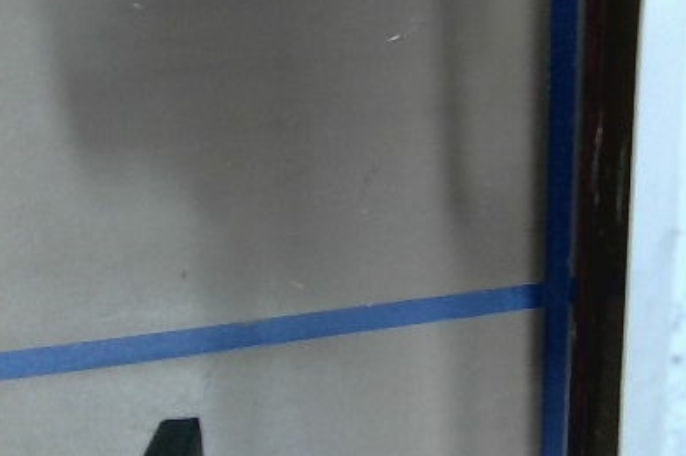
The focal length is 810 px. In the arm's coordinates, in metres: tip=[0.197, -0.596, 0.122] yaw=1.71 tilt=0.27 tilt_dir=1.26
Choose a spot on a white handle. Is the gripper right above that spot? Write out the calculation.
White handle: pixel (679, 203)
Going straight down, the gripper lands at: (309, 187)
Gap right in the image ≈ 0.036 m
Gap up in the image ≈ 0.042 m
Image right, in the arm's axes = (cos(yaw), sin(yaw)) = (cos(1.71), sin(1.71)) = (-0.139, 0.990)
Image up, in the arm's axes = (-sin(yaw), cos(yaw)) = (-0.990, -0.139)
Move = gap right × image right + gap up × image up = 0.036 × (-0.139, 0.990) + 0.042 × (-0.990, -0.139) = (-0.047, 0.030) m
Goal = tip + move = (0.197, -0.596) + (-0.047, 0.030) = (0.150, -0.566) m
Distance to move = √((-0.047)² + 0.030²) = 0.056 m
Lined up (within 0.02 m)? 0.056 ≥ 0.02, so no
